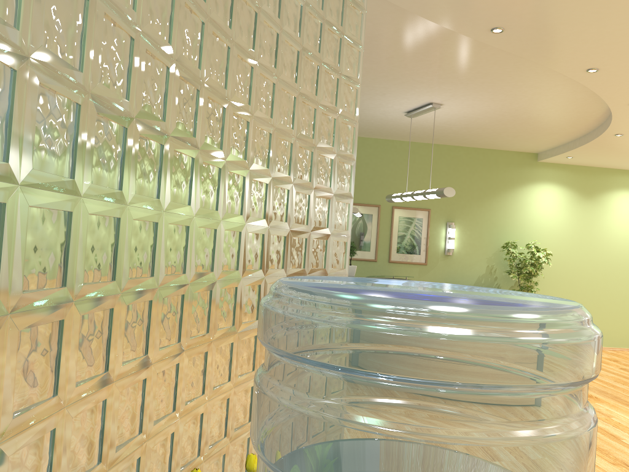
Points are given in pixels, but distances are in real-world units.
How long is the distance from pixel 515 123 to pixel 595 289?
409 centimetres

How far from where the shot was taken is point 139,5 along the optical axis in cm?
123

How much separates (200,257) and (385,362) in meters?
1.38

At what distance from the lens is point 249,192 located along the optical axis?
79.2 inches

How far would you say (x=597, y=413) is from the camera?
18.7ft

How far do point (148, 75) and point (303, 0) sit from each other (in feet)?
4.20

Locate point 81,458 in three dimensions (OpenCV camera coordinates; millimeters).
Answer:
(-476, 454, 1113)

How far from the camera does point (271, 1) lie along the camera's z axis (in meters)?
2.10

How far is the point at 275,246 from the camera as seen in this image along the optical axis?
89.0 inches

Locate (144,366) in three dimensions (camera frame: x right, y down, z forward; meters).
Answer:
(-0.43, 0.33, 1.38)

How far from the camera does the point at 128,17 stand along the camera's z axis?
1.18 metres

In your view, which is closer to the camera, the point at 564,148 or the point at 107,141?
the point at 107,141

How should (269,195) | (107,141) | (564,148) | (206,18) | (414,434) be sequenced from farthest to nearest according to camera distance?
1. (564,148)
2. (269,195)
3. (206,18)
4. (107,141)
5. (414,434)

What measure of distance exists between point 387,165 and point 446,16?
216 inches

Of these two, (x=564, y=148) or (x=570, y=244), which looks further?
(x=570, y=244)

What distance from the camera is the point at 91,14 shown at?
103cm

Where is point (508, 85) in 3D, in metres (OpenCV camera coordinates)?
(2.20, -1.70, 6.15)

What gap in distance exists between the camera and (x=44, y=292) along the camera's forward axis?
3.07 ft

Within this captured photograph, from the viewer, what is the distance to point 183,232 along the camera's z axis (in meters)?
1.56

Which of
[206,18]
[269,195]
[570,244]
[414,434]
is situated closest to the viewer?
[414,434]

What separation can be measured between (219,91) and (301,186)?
78cm

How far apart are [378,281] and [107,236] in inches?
30.3

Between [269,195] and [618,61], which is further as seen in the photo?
[618,61]
